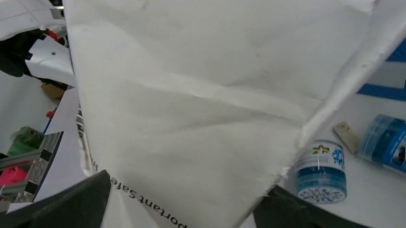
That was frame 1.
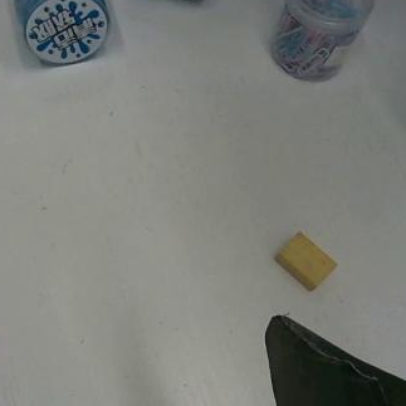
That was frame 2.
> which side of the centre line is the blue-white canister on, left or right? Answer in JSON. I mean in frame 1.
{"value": "right"}
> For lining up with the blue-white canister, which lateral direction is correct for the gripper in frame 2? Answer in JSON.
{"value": "left"}
